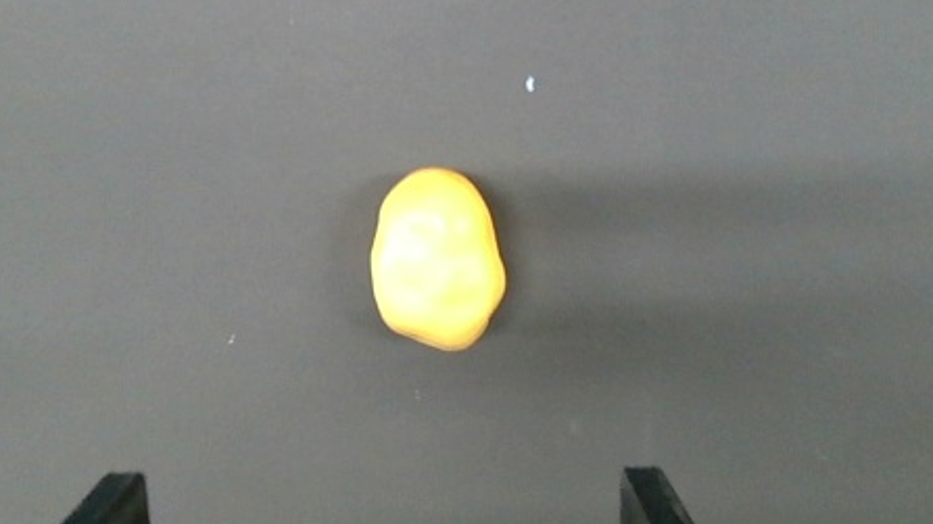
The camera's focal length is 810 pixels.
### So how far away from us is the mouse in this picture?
Not visible.

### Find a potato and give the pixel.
(x=437, y=259)

